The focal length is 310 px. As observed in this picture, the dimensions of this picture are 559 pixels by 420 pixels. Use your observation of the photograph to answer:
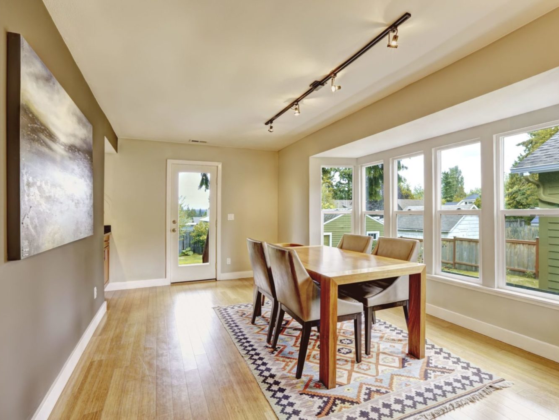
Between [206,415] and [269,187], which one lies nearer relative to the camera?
[206,415]

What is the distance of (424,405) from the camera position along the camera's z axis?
6.00 feet

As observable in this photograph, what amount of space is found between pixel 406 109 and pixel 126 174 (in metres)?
4.19

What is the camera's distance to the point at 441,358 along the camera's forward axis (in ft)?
7.78

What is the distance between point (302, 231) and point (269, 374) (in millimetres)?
2880

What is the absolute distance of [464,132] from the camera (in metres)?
3.13

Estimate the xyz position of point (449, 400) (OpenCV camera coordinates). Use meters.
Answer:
(1.06, 1.18, 1.86)

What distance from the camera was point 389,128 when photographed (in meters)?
3.12

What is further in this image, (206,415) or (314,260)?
(314,260)

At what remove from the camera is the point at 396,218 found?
13.3 ft

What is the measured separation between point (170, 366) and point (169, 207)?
3173mm

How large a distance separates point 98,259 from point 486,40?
407 cm

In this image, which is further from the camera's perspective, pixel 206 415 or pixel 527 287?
pixel 527 287

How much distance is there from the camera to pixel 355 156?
183 inches

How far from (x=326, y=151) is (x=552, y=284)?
286cm

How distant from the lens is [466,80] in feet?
7.57

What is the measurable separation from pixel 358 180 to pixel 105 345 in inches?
151

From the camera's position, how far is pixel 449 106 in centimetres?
246

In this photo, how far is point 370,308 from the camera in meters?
2.43

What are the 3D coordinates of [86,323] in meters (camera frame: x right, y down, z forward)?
(-1.77, 1.04, 2.87)

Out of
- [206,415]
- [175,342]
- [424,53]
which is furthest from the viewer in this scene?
[175,342]

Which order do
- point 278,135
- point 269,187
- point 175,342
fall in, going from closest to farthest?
point 175,342 → point 278,135 → point 269,187

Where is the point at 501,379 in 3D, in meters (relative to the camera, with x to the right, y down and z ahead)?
(1.54, 1.18, 2.06)
